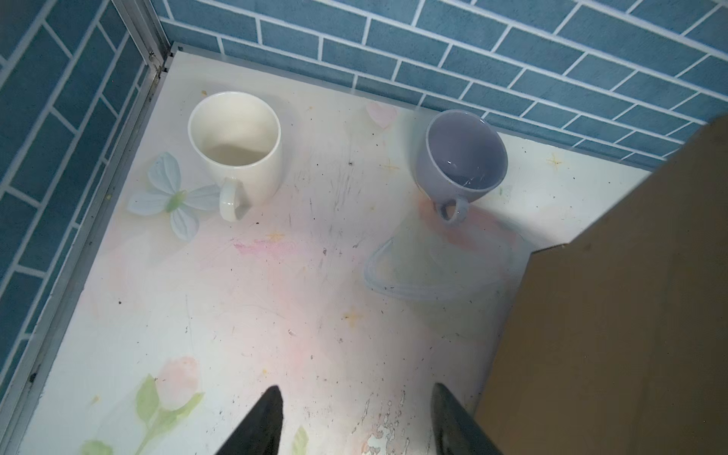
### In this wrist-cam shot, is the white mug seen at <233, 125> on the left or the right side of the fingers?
left

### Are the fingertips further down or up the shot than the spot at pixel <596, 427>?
up

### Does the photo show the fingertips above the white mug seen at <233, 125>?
no

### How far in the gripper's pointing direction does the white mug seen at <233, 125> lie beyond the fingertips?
25.1 cm

